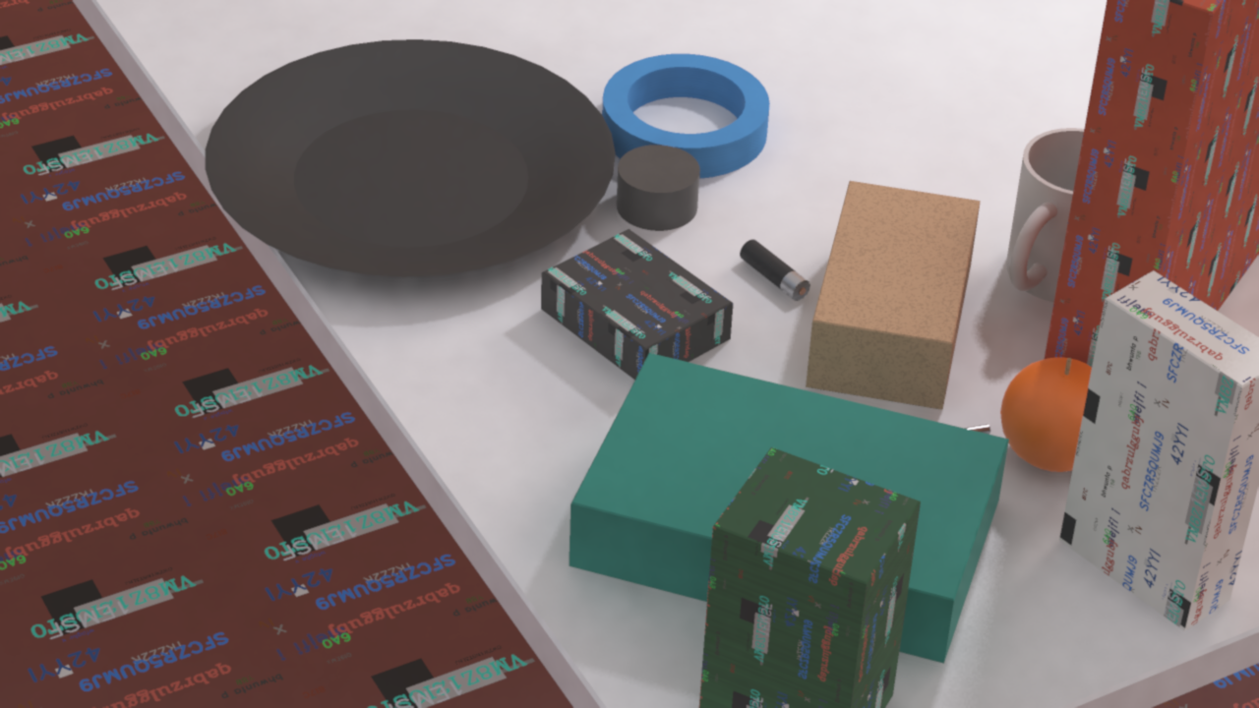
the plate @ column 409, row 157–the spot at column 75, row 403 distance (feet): 3
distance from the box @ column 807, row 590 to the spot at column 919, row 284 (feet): 1
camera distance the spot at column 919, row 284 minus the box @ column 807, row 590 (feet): 1
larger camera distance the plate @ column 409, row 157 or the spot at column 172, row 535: spot at column 172, row 535
